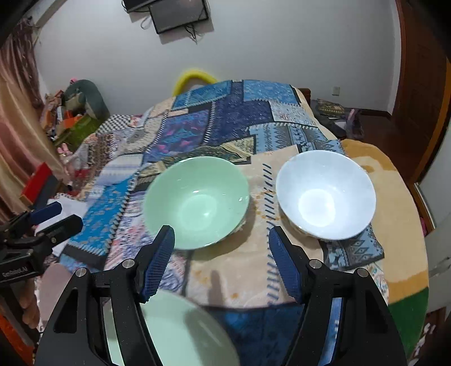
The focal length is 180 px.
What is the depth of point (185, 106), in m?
0.638
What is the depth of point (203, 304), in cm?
16.2
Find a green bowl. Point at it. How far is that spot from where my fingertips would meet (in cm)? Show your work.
Where the fingertips would meet: at (222, 235), depth ≈ 12.9 cm
Green bowl: at (197, 201), depth ≈ 27.2 cm
Ahead = object depth - fingertip depth = 27.2 - 12.9 = 14.3 cm
Right of the fingertips ≈ -3.8 cm
Down from the fingertips ≈ -1.4 cm
Straight-line distance = √(ahead² + right² + down²) = √(14.3² + (-3.8)² + (-1.4)²) = 14.9 cm
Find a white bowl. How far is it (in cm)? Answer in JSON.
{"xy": [325, 194], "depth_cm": 23.3}
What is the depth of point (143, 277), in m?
0.064
